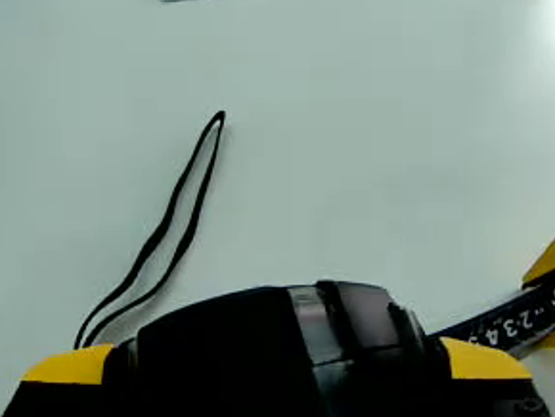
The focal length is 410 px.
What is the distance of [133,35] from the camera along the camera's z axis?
27.6 centimetres

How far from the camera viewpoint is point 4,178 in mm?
195

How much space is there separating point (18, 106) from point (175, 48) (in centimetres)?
12.0

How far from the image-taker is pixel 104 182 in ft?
0.645

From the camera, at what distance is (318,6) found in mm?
310

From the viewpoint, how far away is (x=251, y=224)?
18.6 cm

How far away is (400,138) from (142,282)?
0.157m

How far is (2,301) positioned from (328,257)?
15.5 cm

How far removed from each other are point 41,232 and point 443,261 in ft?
0.640

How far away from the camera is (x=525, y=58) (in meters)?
0.288

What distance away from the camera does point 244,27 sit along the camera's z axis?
0.933 feet

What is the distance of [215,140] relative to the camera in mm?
216

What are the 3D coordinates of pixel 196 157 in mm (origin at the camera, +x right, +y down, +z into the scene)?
(-42, -25, 203)

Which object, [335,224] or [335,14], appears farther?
[335,14]

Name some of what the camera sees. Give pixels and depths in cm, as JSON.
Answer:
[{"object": "black tape measure case", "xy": [270, 381], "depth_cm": 7.2}]

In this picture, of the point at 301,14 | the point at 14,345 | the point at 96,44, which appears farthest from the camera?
the point at 301,14

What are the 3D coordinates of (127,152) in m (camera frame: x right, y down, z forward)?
(-0.082, -0.029, 0.209)

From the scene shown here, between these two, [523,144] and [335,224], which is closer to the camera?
[335,224]
